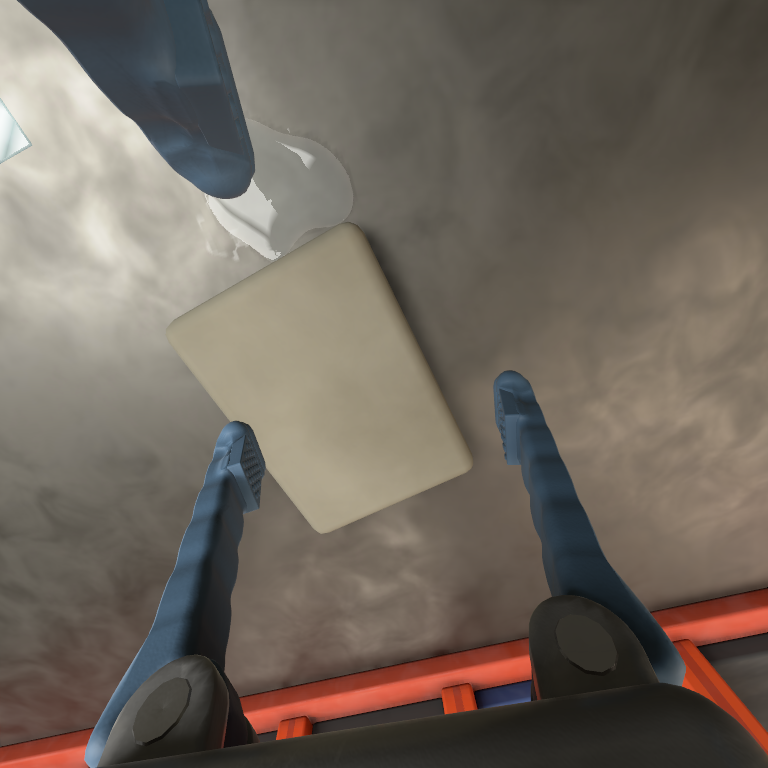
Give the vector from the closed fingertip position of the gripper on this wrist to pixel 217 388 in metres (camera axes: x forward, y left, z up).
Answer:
(0.066, 0.118, 0.017)

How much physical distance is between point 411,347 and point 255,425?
134 mm

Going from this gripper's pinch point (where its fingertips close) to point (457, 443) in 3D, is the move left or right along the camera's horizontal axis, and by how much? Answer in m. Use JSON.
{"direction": "right", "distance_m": 0.064}

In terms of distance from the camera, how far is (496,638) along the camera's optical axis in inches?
15.41

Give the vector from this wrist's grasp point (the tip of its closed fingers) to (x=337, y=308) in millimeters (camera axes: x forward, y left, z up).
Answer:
(49, 27, 72)

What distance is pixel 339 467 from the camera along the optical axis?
270mm

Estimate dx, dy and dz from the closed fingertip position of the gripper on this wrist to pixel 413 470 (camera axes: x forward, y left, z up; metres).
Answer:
(0.097, -0.029, -0.052)

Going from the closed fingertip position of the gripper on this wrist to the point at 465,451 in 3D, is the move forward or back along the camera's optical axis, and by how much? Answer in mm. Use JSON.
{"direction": "forward", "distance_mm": 97}

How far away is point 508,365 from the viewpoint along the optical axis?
0.270m

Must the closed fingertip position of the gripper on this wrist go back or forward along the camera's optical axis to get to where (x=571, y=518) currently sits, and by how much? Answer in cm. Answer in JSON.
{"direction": "back", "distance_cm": 9.2}

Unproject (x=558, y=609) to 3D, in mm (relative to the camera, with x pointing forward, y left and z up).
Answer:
(62, -33, -43)

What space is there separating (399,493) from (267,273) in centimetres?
20.0

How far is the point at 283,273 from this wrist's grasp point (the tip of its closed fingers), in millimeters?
118

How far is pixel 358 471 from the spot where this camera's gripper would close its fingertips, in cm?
11.1

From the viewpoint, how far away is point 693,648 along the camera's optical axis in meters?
0.357

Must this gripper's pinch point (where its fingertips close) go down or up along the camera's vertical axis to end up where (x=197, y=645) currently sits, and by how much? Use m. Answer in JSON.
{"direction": "down", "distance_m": 0.040}

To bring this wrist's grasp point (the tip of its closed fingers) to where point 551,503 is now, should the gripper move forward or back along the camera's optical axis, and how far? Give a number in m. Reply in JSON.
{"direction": "back", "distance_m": 0.085}

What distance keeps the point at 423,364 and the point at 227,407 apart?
0.151 m

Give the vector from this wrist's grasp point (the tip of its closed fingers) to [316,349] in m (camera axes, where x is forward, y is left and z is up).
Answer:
(0.058, 0.044, 0.045)

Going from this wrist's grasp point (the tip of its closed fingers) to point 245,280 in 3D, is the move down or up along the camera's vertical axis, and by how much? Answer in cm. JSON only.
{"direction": "up", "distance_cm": 9.0}
